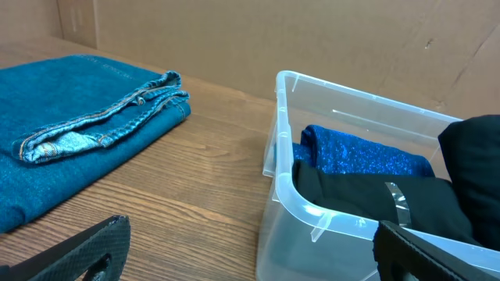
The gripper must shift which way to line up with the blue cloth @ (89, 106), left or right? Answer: left
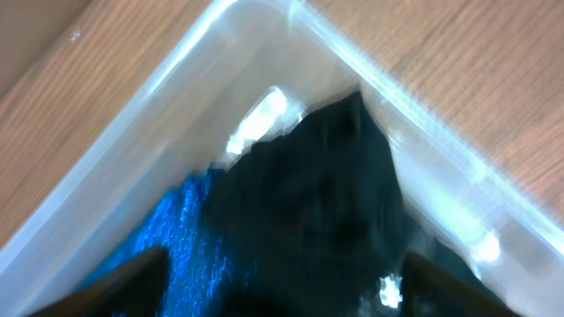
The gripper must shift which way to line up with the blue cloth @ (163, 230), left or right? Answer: left
